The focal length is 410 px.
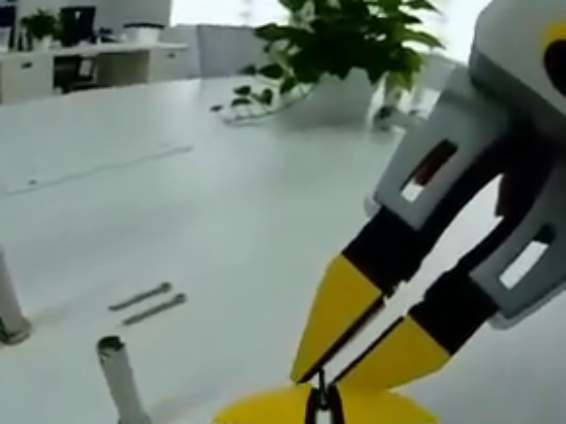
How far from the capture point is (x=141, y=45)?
2808 mm

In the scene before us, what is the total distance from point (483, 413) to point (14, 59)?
291.0 cm

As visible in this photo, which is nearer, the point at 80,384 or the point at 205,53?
the point at 80,384

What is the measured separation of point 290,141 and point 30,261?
0.51 metres

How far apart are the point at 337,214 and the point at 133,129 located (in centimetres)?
44.7

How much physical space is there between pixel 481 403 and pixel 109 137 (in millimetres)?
661

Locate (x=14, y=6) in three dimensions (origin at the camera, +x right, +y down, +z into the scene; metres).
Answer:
(-3.045, -2.247, 3.460)

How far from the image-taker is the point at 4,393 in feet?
0.62

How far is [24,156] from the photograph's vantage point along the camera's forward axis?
54.9 centimetres

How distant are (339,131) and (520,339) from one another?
63.3 centimetres

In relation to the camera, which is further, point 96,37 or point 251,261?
point 96,37

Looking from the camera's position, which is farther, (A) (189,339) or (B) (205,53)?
(B) (205,53)

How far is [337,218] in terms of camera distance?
45.8cm

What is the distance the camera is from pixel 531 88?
10.6 centimetres

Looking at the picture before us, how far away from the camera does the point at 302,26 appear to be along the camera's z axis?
34.43 inches

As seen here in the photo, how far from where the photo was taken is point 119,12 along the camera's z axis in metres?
4.47

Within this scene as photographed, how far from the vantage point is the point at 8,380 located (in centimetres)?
20.0

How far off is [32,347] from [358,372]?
8.78 inches

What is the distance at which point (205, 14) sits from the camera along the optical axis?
11.930 ft

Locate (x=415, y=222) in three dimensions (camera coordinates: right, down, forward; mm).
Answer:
(44, 4, 134)

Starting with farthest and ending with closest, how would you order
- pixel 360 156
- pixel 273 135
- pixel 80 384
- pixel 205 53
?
1. pixel 205 53
2. pixel 273 135
3. pixel 360 156
4. pixel 80 384

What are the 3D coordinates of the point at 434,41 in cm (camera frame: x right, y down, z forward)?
(32.9, -37.6, 80.9)

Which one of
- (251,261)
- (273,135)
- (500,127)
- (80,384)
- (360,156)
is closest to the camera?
(500,127)
